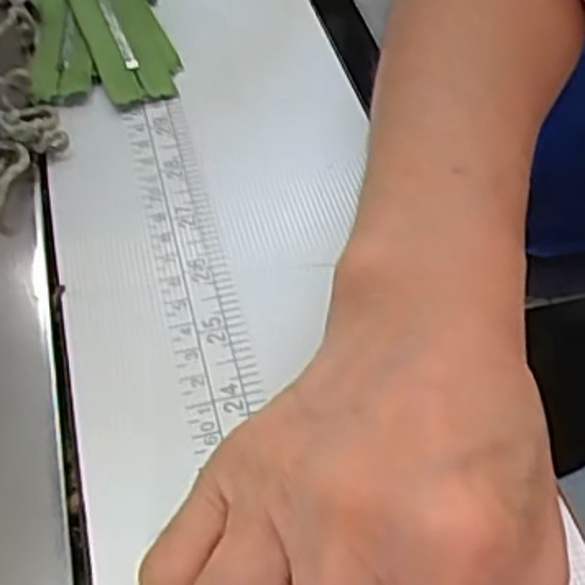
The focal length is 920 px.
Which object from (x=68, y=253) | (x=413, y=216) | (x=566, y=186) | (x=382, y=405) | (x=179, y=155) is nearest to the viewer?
(x=382, y=405)

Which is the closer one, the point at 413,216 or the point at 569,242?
the point at 413,216

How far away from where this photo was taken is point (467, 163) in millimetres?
254

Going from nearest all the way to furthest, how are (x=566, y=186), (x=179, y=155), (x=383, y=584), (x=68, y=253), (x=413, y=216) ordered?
1. (x=383, y=584)
2. (x=413, y=216)
3. (x=68, y=253)
4. (x=179, y=155)
5. (x=566, y=186)

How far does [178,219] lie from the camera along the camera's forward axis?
309 mm

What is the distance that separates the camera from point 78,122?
0.345 meters

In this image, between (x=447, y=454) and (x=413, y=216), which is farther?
(x=413, y=216)

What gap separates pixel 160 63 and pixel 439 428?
8.80 inches

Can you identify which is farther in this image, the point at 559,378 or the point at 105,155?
the point at 559,378

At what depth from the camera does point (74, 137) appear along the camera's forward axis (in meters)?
0.338

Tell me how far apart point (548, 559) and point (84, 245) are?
177 millimetres

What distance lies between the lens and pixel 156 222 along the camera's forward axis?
0.308 m

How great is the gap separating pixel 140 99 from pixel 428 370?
191 millimetres

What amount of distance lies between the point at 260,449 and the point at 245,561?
25mm

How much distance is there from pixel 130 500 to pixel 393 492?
90 millimetres

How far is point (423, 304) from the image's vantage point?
0.225m

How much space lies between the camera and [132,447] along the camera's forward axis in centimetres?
25.2

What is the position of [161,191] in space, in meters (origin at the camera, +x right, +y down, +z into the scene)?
(-0.045, -0.035, 0.318)

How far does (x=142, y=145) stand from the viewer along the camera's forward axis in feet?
1.100

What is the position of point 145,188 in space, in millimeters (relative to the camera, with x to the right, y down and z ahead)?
(-51, -36, 320)

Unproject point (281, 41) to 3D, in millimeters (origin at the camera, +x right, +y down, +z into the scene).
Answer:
(-5, -121, 438)

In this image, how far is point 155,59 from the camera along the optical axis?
363mm

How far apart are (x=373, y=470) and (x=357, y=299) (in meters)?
0.061
